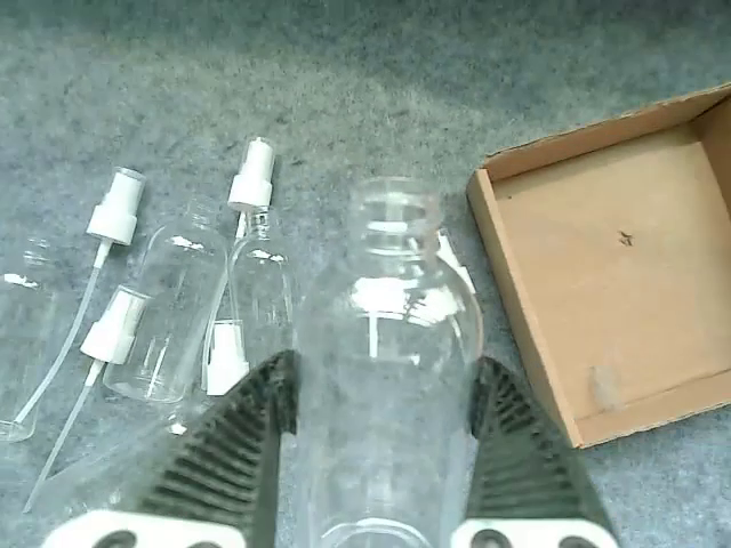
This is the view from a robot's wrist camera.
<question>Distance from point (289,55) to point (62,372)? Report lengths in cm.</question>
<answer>22.9 cm</answer>
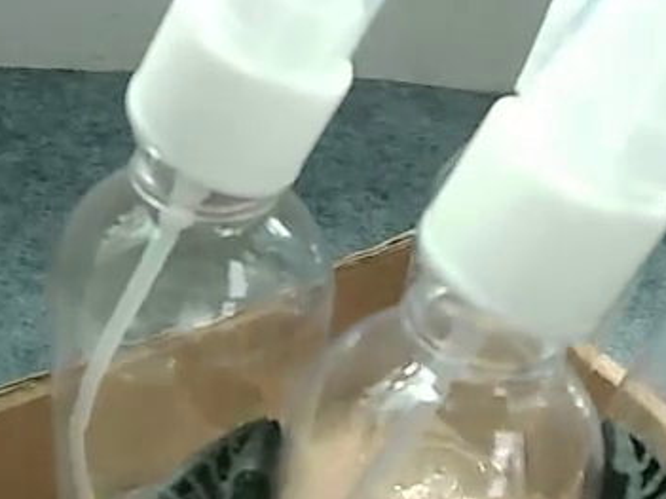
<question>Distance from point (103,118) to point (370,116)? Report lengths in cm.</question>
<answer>9.3 cm</answer>
